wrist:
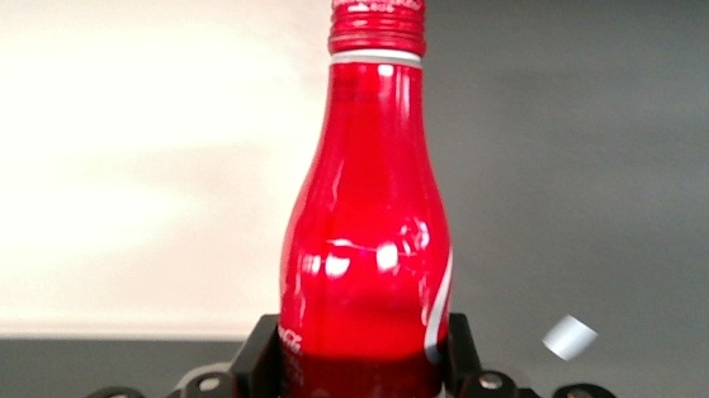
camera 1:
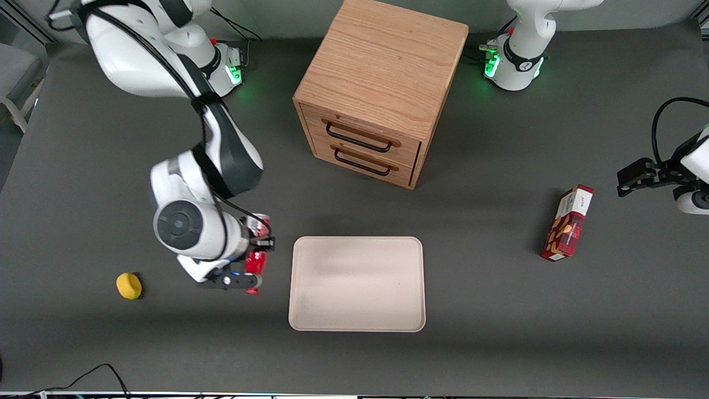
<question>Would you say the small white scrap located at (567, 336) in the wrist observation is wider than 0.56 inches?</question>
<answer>yes</answer>
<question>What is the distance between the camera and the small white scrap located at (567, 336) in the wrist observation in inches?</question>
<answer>13.7 inches</answer>
